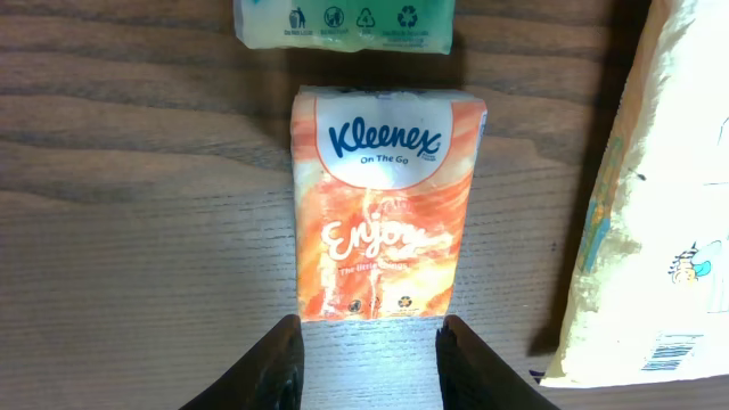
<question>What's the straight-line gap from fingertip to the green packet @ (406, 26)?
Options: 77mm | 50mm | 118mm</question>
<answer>77mm</answer>
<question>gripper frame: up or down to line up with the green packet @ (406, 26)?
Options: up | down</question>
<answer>up</answer>
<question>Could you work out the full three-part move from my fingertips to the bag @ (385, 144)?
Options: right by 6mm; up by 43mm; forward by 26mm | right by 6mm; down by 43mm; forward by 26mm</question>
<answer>right by 6mm; up by 43mm; forward by 26mm</answer>
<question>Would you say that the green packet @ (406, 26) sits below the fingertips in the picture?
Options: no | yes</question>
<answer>no</answer>
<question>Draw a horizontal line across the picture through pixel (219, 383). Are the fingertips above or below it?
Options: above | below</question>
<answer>above</answer>
